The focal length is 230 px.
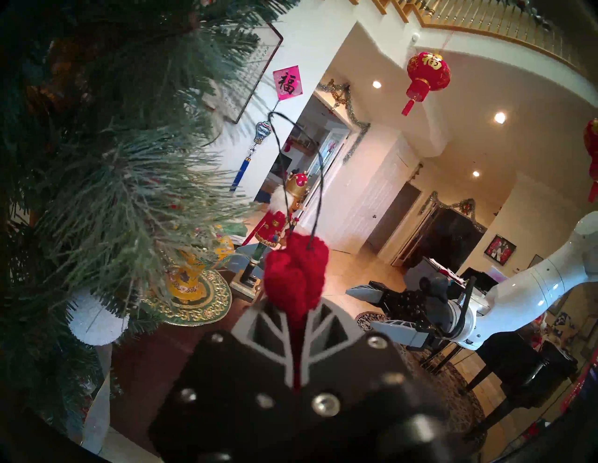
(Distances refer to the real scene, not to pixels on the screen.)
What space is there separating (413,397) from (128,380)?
44.4 centimetres

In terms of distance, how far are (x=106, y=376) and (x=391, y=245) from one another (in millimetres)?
5695

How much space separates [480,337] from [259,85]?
1.818m

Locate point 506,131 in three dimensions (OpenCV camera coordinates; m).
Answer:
(2.449, -1.190, 2.190)

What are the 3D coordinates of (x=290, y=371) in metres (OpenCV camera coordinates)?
(-0.002, 0.042, 0.065)

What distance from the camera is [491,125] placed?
2.305 meters

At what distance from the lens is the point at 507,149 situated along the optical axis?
248.6cm

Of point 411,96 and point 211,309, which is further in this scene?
point 411,96

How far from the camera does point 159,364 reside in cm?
37.3

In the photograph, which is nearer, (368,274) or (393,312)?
(393,312)

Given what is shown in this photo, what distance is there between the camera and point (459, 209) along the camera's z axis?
446.9 cm

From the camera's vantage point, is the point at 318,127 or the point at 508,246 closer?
the point at 508,246

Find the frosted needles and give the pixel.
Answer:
(129,200)

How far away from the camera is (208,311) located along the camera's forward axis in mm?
512

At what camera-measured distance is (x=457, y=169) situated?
168.20 inches

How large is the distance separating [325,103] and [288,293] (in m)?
3.833

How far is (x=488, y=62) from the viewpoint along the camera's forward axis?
4.800ft

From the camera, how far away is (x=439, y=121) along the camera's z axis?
9.342 ft
